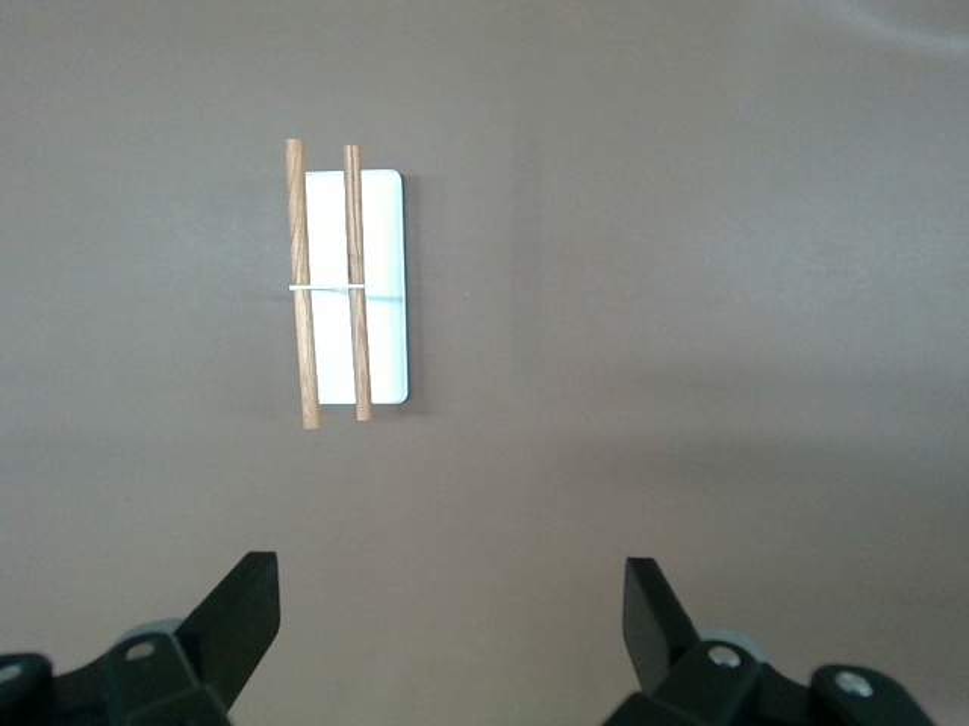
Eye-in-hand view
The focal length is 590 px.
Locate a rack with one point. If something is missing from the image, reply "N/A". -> (350, 286)
